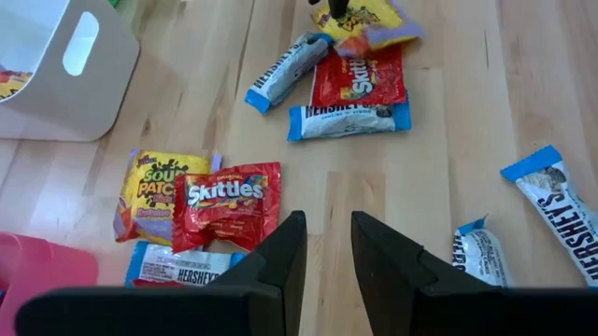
Query: To list the yellow Sour Patch packet @ [146, 200] ahead of the red packet @ [353, 80] when naming things across the image from one edge to the other, which edge, left or right, do you begin at?
1. right
2. left
Result: 2
Query: Cutting away the image from the bottom up, is the red packet @ [353, 80] gone before the yellow Sour Patch packet @ [146, 200]?
1. yes
2. no
Result: 2
Query: In the camera view, is neither 'the gripper is left of the yellow Sour Patch packet @ [146, 200]' nor 'the yellow Sour Patch packet @ [146, 200] is right of the gripper' false?
1. yes
2. no
Result: 2
